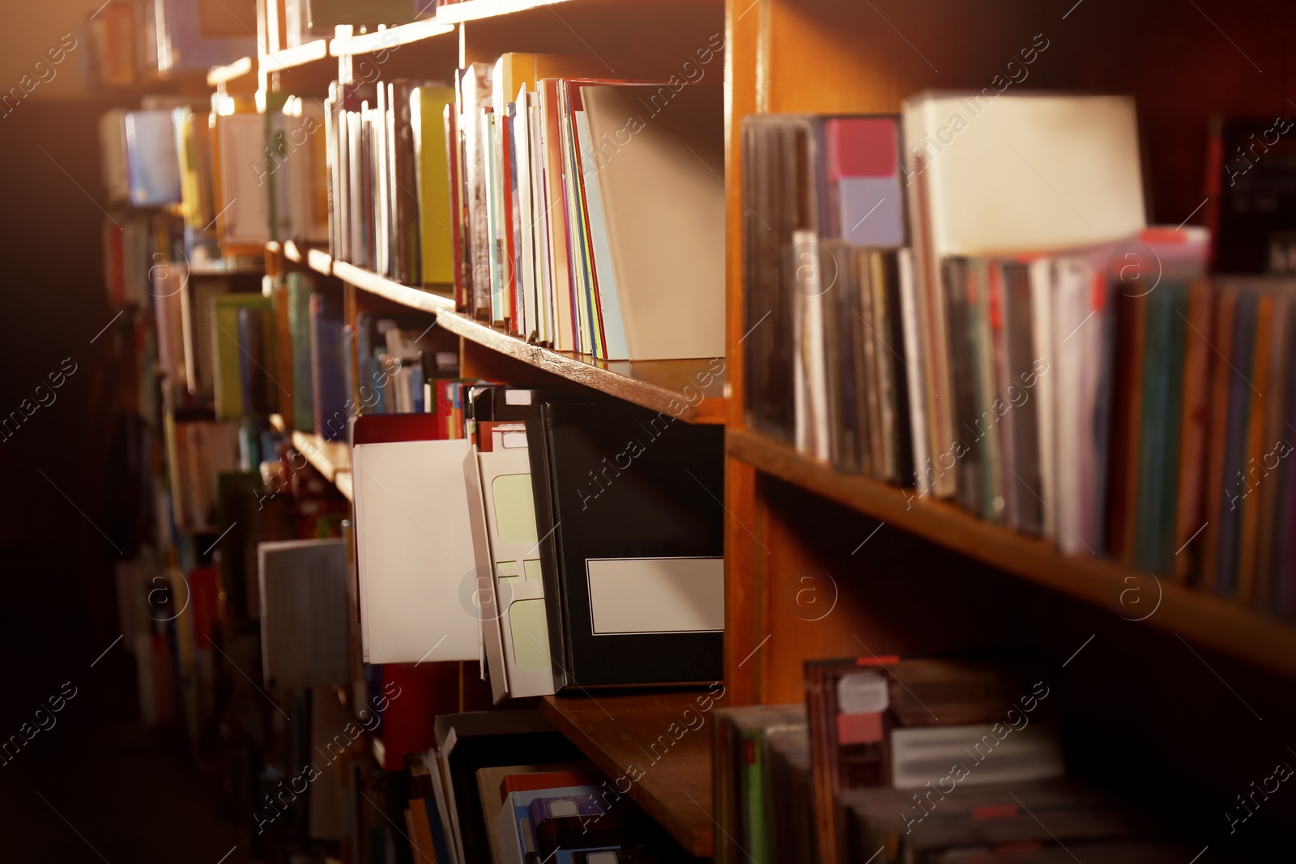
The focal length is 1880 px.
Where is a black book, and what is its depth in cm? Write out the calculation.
Position in the image: (628, 543)
Edges: (611, 401), (647, 683)
Apparent span = √((647 − 611)² + (683 − 401)²) = 284 px
Physical span ≈ 29.3 cm
Depth = focal length × physical span ÷ apparent span = 1880 × 29.3 ÷ 284 = 194.0 cm
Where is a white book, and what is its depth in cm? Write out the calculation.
Position in the image: (1073, 401)
Edges: (1073, 258), (1073, 553)
Apparent span = 553 − 258 = 295 px
Physical span ≈ 19.1 cm
Depth = focal length × physical span ÷ apparent span = 1880 × 19.1 ÷ 295 = 121.7 cm
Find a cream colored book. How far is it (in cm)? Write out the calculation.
Position in the image: (662, 214)
Edges: (645, 87), (678, 356)
Apparent span = √((678 − 645)² + (356 − 87)²) = 271 px
Physical span ≈ 27.0 cm
Depth = focal length × physical span ÷ apparent span = 1880 × 27.0 ÷ 271 = 187.3 cm
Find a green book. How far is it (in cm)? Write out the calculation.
Position in the image: (231, 350)
Edges: (224, 419), (235, 294)
Apparent span = √((235 − 224)² + (419 − 294)²) = 125 px
Physical span ≈ 24.4 cm
Depth = focal length × physical span ÷ apparent span = 1880 × 24.4 ÷ 125 = 367.0 cm
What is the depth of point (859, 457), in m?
1.40
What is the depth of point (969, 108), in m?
1.34
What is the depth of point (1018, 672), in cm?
148.8
